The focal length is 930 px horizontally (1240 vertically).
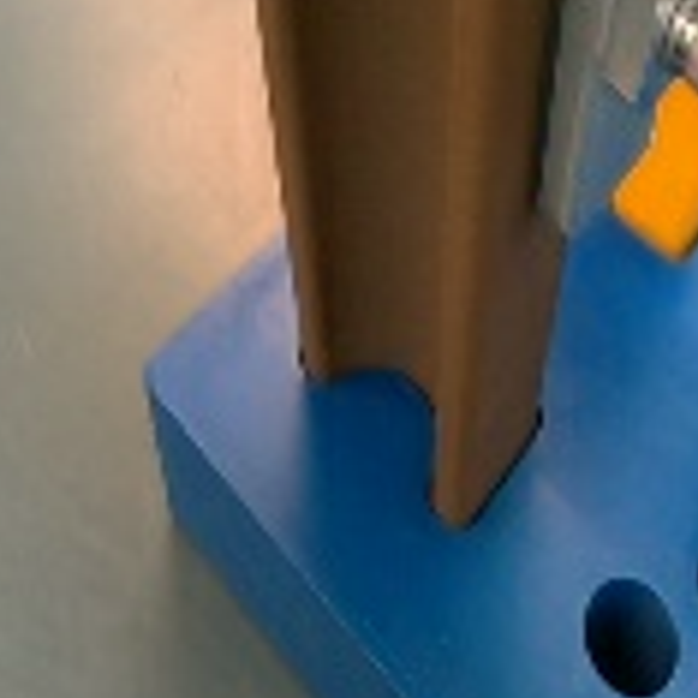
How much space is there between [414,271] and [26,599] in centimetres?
12.9

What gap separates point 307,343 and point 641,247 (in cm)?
9.0

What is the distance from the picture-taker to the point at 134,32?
341 mm

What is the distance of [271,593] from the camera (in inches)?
8.53

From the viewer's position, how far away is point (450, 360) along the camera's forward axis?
0.16m

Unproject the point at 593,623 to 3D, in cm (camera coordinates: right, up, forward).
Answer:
(5.2, -4.3, 20.0)

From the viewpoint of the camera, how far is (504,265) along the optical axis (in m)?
0.14

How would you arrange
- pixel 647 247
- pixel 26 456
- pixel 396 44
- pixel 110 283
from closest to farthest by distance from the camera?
1. pixel 396 44
2. pixel 647 247
3. pixel 26 456
4. pixel 110 283

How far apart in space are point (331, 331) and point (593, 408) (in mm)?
62

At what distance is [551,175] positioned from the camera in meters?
0.13

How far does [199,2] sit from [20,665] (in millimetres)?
192

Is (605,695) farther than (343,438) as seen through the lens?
No

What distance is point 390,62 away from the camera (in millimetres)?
148

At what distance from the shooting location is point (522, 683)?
18.5 centimetres

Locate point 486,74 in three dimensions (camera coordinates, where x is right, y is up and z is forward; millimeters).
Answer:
(17, 25, 110)

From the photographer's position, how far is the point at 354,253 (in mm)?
183

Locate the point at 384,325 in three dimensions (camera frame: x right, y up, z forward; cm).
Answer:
(0.8, 0.4, 19.7)

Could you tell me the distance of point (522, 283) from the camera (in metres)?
0.15

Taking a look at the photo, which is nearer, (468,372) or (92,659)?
(468,372)

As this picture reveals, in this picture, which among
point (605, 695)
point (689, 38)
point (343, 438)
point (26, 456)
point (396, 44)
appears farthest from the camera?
point (26, 456)

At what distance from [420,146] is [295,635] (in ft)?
0.32

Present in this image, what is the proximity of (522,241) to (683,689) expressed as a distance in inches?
3.32

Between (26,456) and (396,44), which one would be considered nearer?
(396,44)
